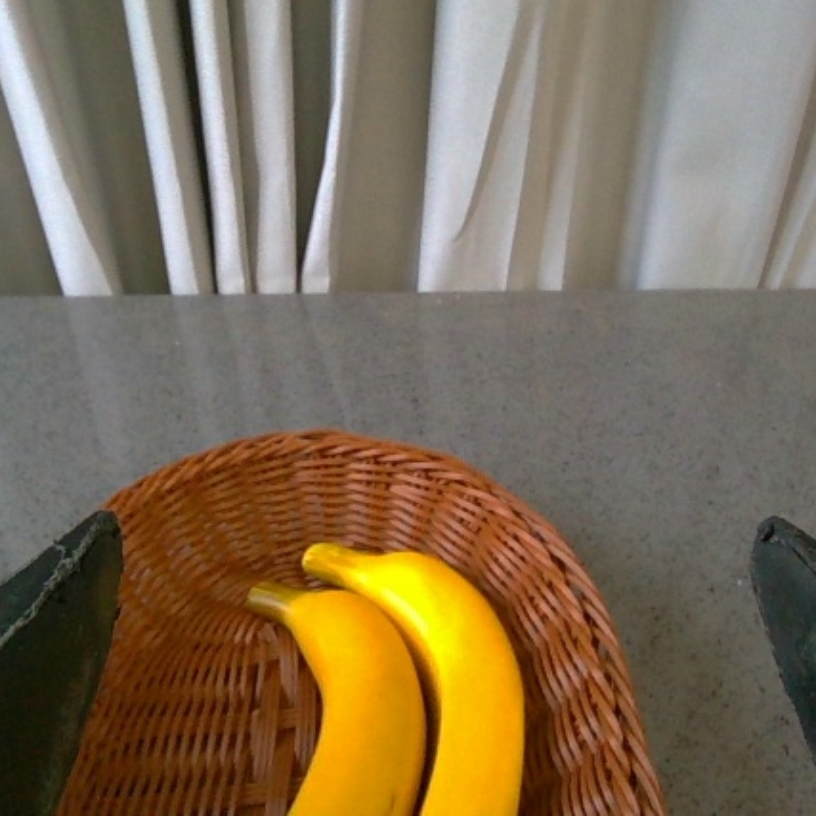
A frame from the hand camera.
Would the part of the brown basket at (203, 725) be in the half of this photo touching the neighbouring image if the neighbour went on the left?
Yes
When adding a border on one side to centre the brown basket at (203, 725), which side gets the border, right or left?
Left
